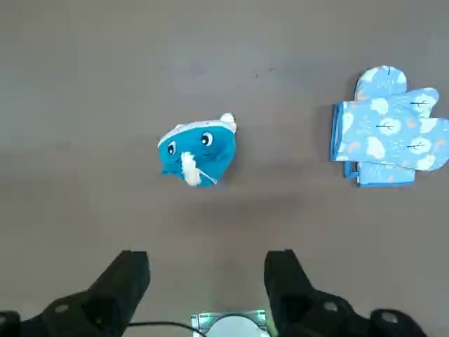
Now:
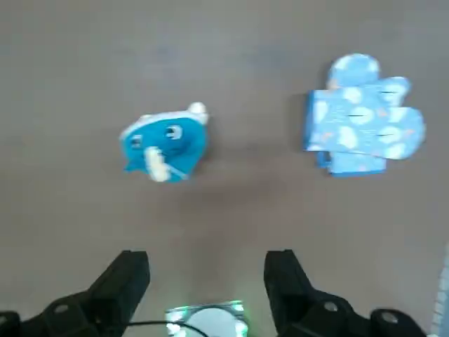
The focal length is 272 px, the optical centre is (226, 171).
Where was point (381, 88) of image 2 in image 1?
[409, 99]
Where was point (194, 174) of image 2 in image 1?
[222, 181]
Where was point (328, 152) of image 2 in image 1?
[356, 163]
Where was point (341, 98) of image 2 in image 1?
[369, 109]
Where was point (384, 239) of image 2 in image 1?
[415, 254]
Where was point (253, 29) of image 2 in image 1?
[282, 44]
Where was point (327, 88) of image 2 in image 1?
[355, 99]
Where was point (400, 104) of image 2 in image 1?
[429, 116]
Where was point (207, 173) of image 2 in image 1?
[234, 180]
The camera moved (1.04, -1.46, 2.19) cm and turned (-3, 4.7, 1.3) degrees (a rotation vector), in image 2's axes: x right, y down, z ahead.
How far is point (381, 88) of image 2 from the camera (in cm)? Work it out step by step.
Same point in image 1: (409, 99)
Lens distortion: small
Corrected for the turn = (409, 99) rotated by (3, -4.7, -1.3) degrees = (379, 84)
Parallax in y = 84 − 88 = -4 px, too small to triangulate
Estimated depth ≈ 55.6 cm
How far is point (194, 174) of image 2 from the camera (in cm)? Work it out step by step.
Same point in image 1: (222, 181)
Lens distortion: small
Corrected for the turn = (222, 181) rotated by (3, -4.7, -1.3) degrees = (200, 167)
Parallax in y = 167 − 174 = -7 px, too small to triangulate
Estimated depth ≈ 61.3 cm
